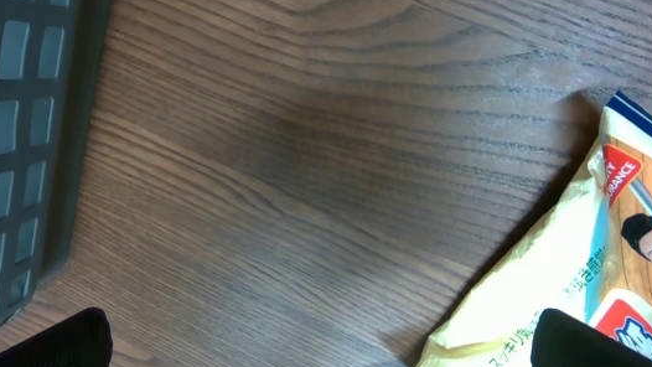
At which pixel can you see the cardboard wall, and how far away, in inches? The camera can't see the cardboard wall from here.
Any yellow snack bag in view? Yes.
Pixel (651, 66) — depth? Roughly 7.7 inches.
